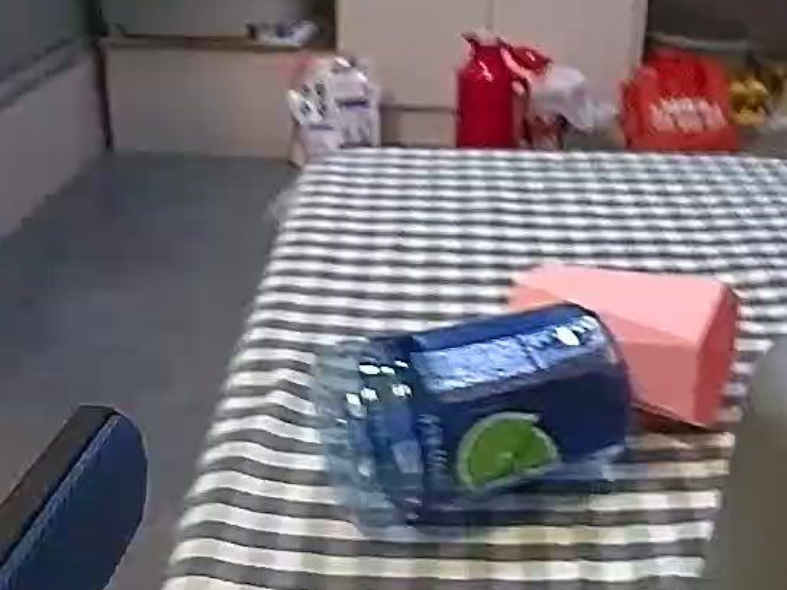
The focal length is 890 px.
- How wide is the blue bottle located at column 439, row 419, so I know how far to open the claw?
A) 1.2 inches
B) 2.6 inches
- B)
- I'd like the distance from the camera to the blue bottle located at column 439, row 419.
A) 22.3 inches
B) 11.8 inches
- B)
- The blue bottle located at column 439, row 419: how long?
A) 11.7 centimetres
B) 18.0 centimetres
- A)
